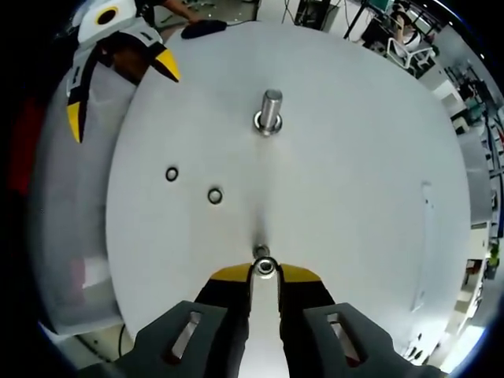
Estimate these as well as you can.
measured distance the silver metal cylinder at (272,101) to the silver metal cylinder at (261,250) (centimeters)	15.6
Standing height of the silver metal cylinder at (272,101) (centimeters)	6.5
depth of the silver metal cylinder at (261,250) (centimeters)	17.9
